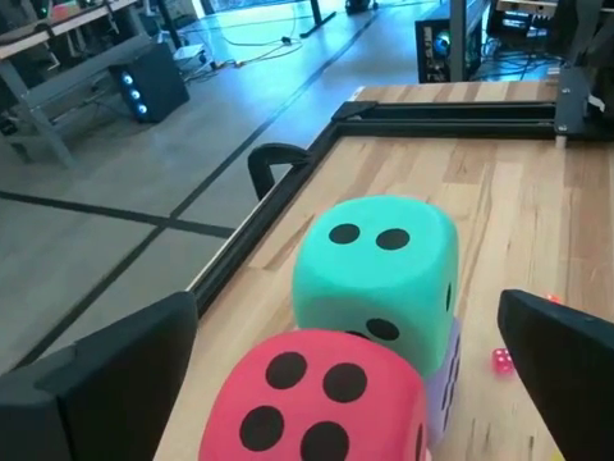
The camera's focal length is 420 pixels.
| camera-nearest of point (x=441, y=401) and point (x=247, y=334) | Point (x=441, y=401). |
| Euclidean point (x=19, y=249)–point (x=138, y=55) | 1.78 m. |
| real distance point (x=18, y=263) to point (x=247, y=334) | 2.44 m. |
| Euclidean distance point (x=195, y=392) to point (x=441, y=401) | 0.22 m. |
